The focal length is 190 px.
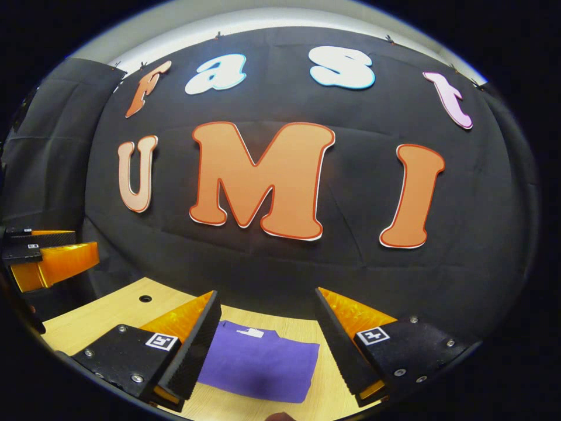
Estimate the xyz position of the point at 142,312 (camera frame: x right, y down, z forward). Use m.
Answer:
(-0.445, 0.385, 0.406)

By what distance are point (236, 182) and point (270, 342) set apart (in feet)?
1.65

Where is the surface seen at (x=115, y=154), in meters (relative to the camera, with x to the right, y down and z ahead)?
(-0.612, -0.255, 0.471)

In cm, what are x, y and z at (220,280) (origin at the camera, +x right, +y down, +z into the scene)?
(-18.1, 24.5, 52.1)

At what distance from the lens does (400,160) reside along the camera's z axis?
34.6 cm

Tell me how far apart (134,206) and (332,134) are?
644 millimetres

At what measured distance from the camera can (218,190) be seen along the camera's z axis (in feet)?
1.40

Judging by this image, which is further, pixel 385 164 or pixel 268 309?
pixel 268 309

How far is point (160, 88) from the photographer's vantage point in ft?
1.34

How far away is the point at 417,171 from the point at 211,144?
0.49 m

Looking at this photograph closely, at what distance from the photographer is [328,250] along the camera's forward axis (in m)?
0.43

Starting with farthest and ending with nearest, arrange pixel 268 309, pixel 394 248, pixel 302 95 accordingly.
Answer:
pixel 268 309
pixel 394 248
pixel 302 95

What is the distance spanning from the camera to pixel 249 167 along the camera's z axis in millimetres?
400

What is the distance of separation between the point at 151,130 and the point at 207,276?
1.840 ft

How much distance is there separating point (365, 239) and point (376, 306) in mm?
292

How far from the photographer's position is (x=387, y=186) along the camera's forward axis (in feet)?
1.20

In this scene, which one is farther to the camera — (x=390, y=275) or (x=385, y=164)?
(x=390, y=275)

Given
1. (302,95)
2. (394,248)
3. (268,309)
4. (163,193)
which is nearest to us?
(302,95)

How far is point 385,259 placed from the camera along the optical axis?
415 mm

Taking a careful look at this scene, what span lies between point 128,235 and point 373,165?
0.83m

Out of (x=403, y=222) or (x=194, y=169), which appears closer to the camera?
(x=403, y=222)

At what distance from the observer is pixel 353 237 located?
0.41 metres

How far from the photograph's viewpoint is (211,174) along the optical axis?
0.42 metres
